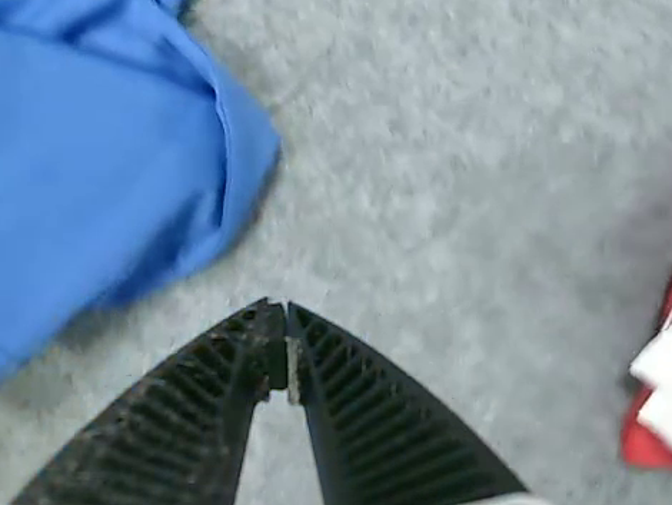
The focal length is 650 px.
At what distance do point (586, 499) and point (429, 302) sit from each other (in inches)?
4.81

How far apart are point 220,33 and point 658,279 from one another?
22.1 centimetres

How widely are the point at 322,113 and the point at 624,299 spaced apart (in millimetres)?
160

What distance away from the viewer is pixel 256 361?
4.71 inches

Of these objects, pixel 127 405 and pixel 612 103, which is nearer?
pixel 127 405

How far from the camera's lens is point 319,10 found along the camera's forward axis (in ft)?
0.868

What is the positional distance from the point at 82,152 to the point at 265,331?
15.6 centimetres

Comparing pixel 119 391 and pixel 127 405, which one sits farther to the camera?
pixel 119 391

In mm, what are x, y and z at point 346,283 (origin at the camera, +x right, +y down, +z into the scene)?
(5, 14, 284)

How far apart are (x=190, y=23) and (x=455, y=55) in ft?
0.362

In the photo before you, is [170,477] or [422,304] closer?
[170,477]

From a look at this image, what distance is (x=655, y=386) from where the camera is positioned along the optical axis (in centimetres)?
28.1

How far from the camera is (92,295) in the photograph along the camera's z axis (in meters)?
0.245

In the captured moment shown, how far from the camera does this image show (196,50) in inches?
9.52

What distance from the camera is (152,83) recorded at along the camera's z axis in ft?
0.811

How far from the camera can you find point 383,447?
9.6 centimetres

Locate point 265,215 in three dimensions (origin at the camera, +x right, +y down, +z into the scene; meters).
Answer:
(-0.030, -0.016, 0.277)

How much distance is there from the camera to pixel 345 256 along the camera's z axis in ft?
0.927

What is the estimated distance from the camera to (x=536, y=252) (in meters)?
0.290

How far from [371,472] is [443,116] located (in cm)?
21.0

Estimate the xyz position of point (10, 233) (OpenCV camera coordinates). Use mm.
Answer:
(-122, -7, 244)
